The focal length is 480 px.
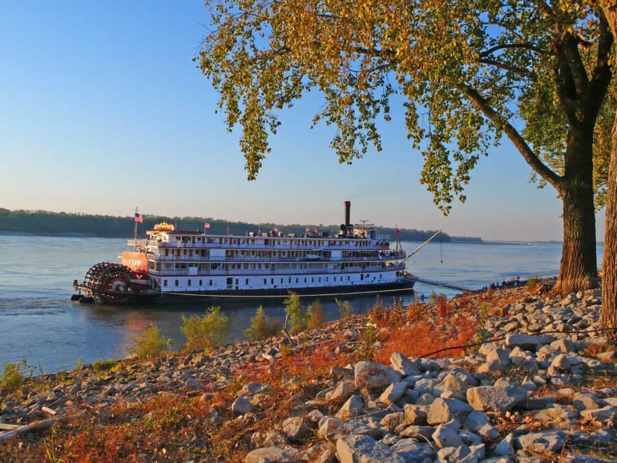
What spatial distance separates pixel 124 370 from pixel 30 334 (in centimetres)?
1554

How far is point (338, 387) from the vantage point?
501cm

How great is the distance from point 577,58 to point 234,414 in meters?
9.79

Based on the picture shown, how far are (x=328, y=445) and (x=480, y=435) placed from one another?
1.22 m

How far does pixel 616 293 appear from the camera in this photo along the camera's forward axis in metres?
6.29

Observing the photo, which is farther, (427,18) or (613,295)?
(427,18)

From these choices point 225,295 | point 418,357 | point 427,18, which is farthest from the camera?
point 225,295

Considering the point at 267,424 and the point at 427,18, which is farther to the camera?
the point at 427,18

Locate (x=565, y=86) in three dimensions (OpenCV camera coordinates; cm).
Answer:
(549, -310, 1007)

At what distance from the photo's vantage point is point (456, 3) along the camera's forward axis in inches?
353

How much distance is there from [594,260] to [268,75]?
837cm

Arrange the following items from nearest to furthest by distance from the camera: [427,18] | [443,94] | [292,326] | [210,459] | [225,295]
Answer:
[210,459], [427,18], [443,94], [292,326], [225,295]

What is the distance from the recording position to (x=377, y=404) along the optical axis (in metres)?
4.62

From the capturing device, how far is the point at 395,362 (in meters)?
5.55

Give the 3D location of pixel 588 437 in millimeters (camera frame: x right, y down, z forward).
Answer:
(2092, 1537, 3509)

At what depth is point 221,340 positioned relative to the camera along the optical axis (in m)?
17.5

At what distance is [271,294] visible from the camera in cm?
4010

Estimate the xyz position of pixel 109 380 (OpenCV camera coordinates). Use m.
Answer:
(-4.54, 3.41, 10.98)

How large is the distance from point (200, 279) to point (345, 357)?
31.6m

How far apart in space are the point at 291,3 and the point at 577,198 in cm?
716

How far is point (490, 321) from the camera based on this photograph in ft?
29.0

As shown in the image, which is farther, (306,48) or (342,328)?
(342,328)

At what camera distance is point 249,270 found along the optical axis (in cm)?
4026
